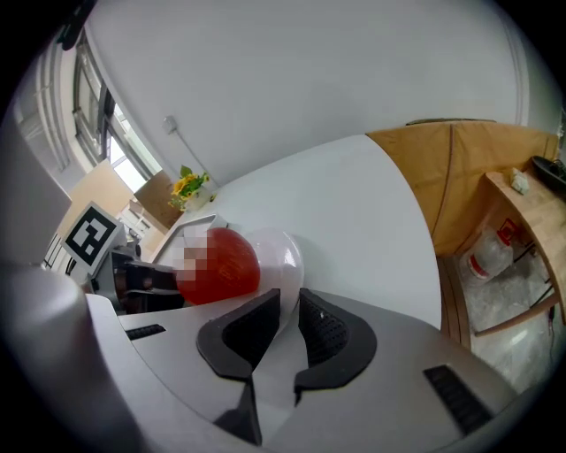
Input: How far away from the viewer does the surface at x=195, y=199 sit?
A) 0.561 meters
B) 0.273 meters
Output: A
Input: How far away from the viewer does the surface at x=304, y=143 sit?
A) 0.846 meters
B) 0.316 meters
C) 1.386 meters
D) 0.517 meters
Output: D
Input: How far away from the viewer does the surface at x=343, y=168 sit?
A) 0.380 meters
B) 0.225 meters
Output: B
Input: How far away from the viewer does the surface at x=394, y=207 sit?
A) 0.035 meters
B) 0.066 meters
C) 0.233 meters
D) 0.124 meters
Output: D
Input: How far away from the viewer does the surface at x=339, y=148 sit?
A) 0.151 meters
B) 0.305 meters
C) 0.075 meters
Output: B
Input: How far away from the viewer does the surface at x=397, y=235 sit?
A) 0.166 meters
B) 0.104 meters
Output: B
